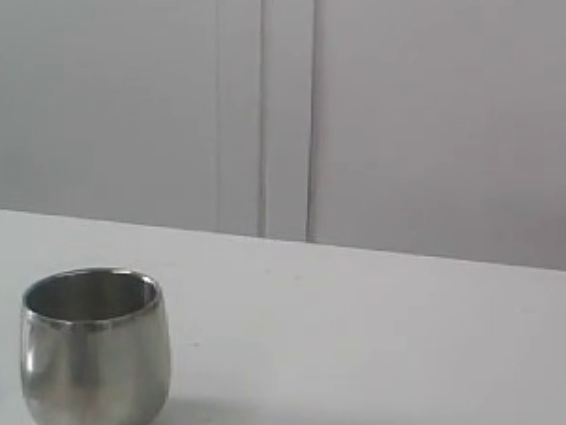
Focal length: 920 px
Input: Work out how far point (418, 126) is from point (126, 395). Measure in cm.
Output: 74.9 centimeters.
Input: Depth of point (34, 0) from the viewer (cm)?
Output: 122.9 centimeters.
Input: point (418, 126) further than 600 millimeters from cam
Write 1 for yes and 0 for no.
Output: 1
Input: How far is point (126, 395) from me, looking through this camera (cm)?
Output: 48.1 centimeters.
